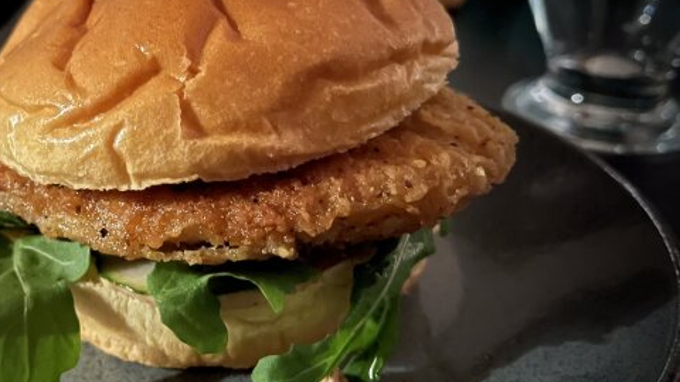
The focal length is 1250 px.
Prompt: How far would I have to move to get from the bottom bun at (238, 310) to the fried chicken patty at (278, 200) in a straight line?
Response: 3.1 centimetres.

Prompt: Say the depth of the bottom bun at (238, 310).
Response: 28.8 centimetres.

